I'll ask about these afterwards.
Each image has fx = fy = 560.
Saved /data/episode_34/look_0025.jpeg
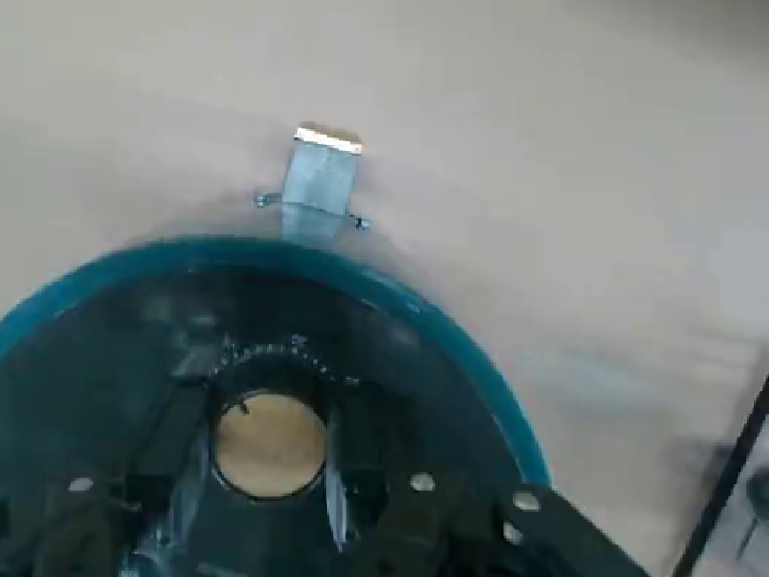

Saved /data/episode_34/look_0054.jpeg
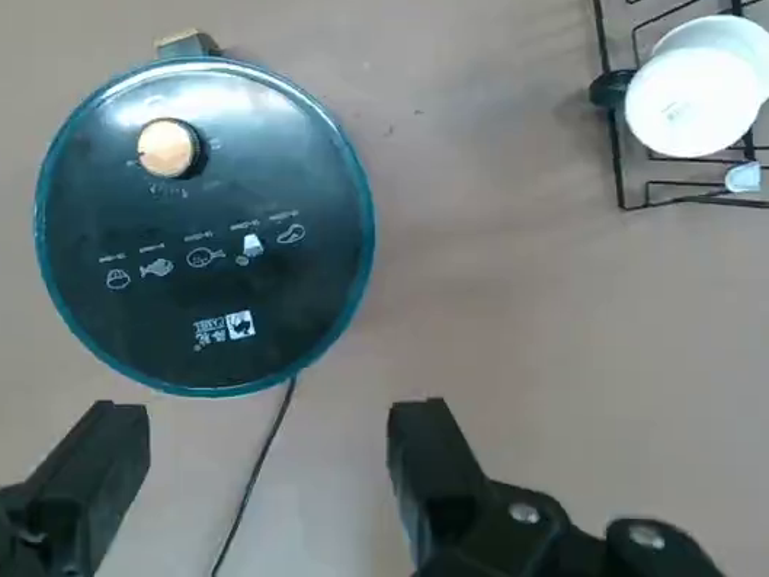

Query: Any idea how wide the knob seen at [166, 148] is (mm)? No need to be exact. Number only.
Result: 33
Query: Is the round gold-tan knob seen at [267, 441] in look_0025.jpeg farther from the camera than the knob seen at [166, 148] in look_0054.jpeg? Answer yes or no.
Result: no
